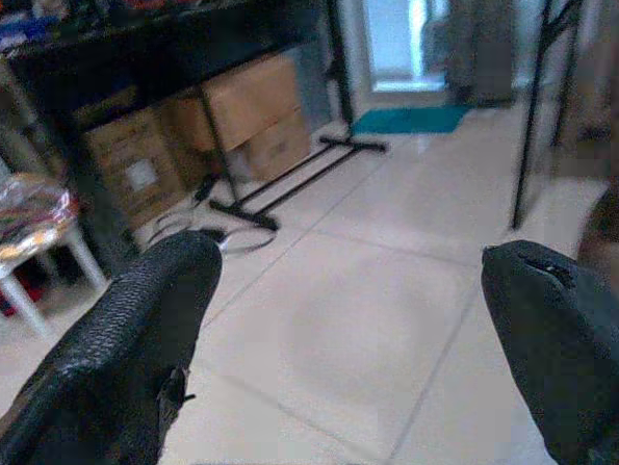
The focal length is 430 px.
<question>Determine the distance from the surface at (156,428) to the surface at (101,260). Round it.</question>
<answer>approx. 137 centimetres</answer>
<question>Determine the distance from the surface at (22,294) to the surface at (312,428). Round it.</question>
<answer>approx. 84 centimetres</answer>
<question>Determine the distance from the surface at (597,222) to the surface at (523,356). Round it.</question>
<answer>approx. 59 centimetres</answer>
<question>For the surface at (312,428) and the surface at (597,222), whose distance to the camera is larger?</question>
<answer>the surface at (312,428)</answer>
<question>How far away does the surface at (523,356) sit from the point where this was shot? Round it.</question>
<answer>approx. 8 centimetres</answer>
